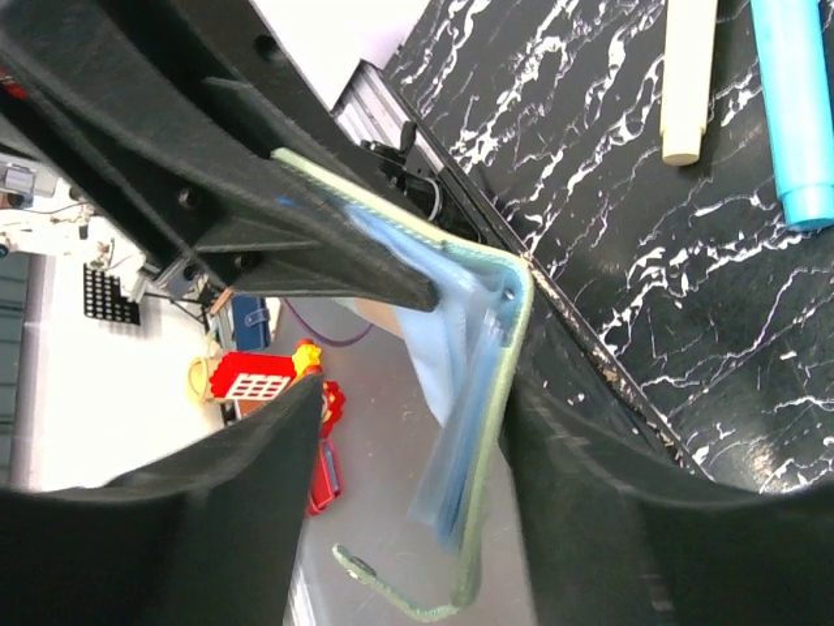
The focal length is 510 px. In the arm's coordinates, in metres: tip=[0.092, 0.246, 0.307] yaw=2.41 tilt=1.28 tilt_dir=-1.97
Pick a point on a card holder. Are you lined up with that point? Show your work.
Card holder: pixel (464, 344)
Spot straight below the gripper: (736, 427)
Offset right in the picture ~ 0.021 m, after correcting for the viewing angle (in raw pixels, the point is left of the landing spot)
Offset up in the picture ~ 0.008 m
Picture right, in the arm's axes = (cos(yaw), sin(yaw)) = (cos(2.41), sin(2.41)) = (-0.744, 0.668)
Picture up, in the arm's axes = (-sin(yaw), cos(yaw)) = (-0.668, -0.744)
Move = offset right * picture right + offset up * picture up = 0.021 * (-0.744, 0.668) + 0.008 * (-0.668, -0.744) = (-0.021, 0.008) m
New position = tip + move = (0.092, 0.246) + (-0.021, 0.008) = (0.071, 0.254) m
Length of the move = sqrt((-0.021)**2 + 0.008**2) = 0.022 m
Lined up (within 0.02 m)? 0.022 >= 0.02, so no
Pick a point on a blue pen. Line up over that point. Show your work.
Blue pen: pixel (789, 26)
Spot straight below the gripper: (736, 427)
Offset right in the picture ~ 0.078 m
Offset up in the picture ~ 0.246 m
Picture right, in the arm's axes = (cos(yaw), sin(yaw)) = (cos(2.41), sin(2.41)) = (-0.744, 0.668)
Picture up, in the arm's axes = (-sin(yaw), cos(yaw)) = (-0.668, -0.744)
Move = offset right * picture right + offset up * picture up = 0.078 * (-0.744, 0.668) + 0.246 * (-0.668, -0.744) = (-0.222, -0.131) m
New position = tip + move = (0.092, 0.246) + (-0.222, -0.131) = (-0.130, 0.115) m
Length of the move = sqrt((-0.222)**2 + (-0.131)**2) = 0.258 m
Lined up before the move (within 0.02 m)? 0.258 >= 0.02, so no
